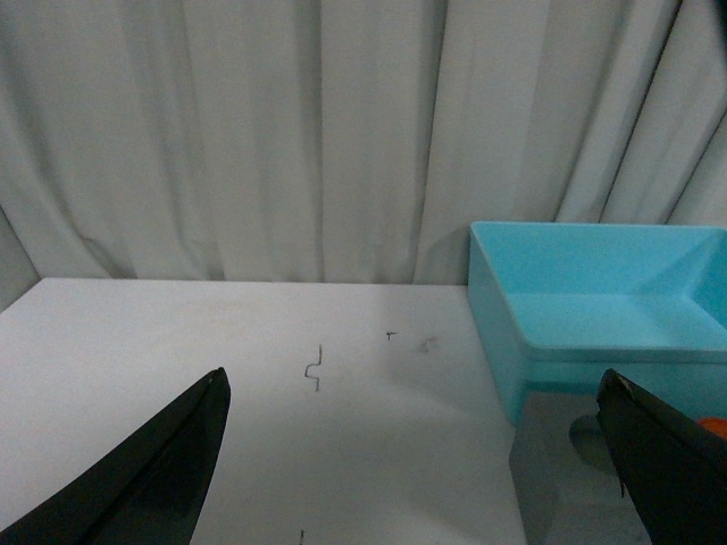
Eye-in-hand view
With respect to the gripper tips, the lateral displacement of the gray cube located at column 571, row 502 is 5in right.
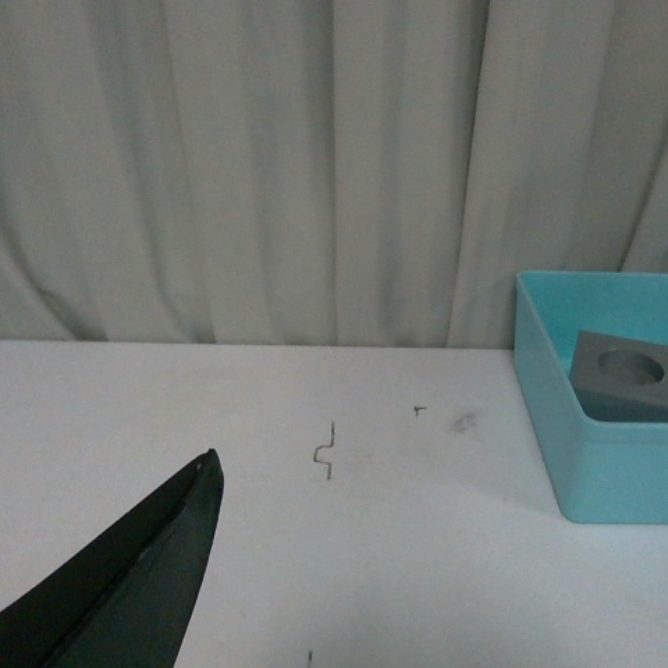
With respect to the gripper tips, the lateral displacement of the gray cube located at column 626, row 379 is 7in right.
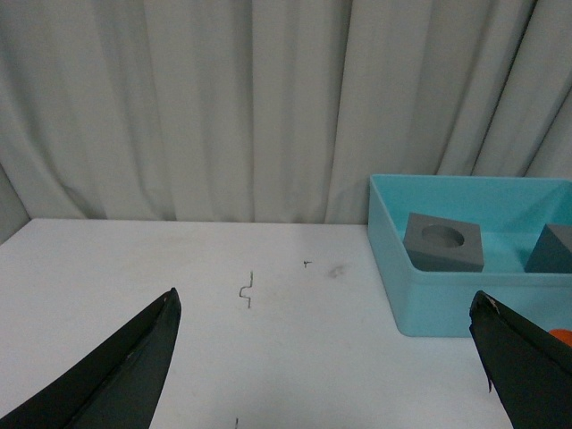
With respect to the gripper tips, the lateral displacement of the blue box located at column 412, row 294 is 5in right.
